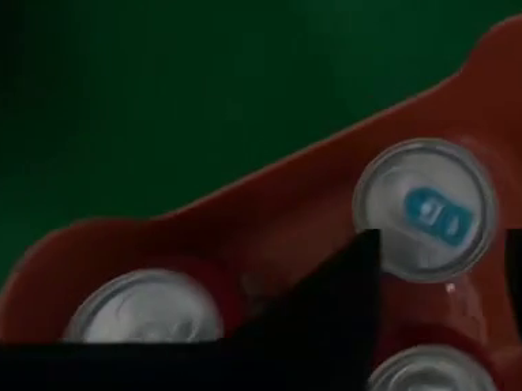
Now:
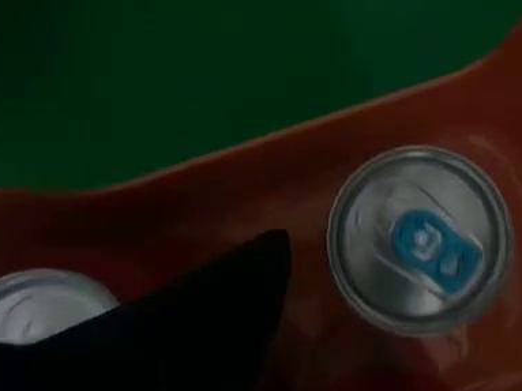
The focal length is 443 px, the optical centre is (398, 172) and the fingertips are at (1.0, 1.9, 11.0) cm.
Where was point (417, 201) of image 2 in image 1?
[418, 181]
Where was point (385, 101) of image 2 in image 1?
[386, 113]
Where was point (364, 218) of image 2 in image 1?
[381, 199]
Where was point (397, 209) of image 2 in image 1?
[404, 189]
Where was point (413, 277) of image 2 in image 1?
[425, 238]
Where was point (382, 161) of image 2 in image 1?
[388, 155]
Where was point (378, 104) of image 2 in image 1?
[382, 115]
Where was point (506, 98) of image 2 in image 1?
[484, 100]
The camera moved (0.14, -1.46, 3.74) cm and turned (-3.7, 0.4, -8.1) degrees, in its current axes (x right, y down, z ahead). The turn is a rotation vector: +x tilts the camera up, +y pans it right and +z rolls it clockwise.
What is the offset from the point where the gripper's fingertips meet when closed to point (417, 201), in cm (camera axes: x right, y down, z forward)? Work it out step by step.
Match in image 1: (418, 181)
Lens distortion: small
With the camera's turn undone = (418, 181) rotated by (3.7, -0.4, 8.1) degrees = (415, 155)
Disparity in y = 155 - 201 = -46 px
Pixels from centre = 155 - 172 = -17 px
Depth = (focal length * move down - pixels from centre * move ahead) / disparity = (443 * (-1.46) - (-17) * 3.74) / (-46) = (-646.78 - (-63.58)) / (-46) = -583.2 / (-46) = 12.7 cm
Right of the camera = (x - centre x) * depth / focal length = (417 - 398) * 12.7 / 443 = 0.5 cm
Down from the camera = (y - centre y) * depth / focal length = (201 - 172) * 12.7 / 443 = 0.8 cm
From the fingertips = (right, down, depth) - fingertips = (0.5, 0.8, 12.7) - (1.0, 1.9, 11.0) = (-0.5, -1.1, 1.7) cm
Between the fingers? no
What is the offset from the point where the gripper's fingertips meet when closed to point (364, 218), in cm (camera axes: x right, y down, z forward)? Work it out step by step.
Match in image 1: (381, 199)
Lens distortion: small
With the camera's turn undone = (381, 199) rotated by (3.7, -0.4, 8.1) degrees = (376, 168)
Disparity in y = 168 - 218 = -50 px
Pixels from centre = 168 - 172 = -4 px
Depth = (focal length * move down - pixels from centre * move ahead) / disparity = (443 * (-1.46) - (-4) * 3.74) / (-50) = (-646.78 - (-14.96)) / (-50) = -631.82 / (-50) = 12.6 cm
Right of the camera = (x - centre x) * depth / focal length = (364 - 398) * 12.6 / 443 = -1.0 cm
Down from the camera = (y - centre y) * depth / focal length = (218 - 172) * 12.6 / 443 = 1.3 cm
From the fingertips = (right, down, depth) - fingertips = (-1.0, 1.3, 12.6) - (1.0, 1.9, 11.0) = (-2.0, -0.6, 1.6) cm
Between the fingers? no
